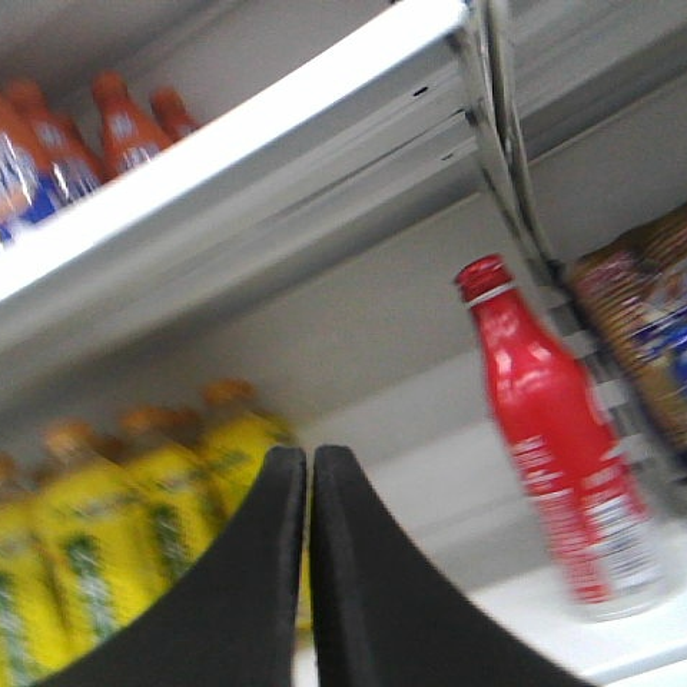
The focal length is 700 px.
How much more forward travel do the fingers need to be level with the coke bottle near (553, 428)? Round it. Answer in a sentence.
The forward distance from the fingertips along the tool axis to the coke bottle near (553, 428) is 21 centimeters.
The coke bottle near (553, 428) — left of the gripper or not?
No
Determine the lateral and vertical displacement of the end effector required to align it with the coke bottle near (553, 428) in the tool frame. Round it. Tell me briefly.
You'd move 13 centimeters to the right and 11 centimeters down.
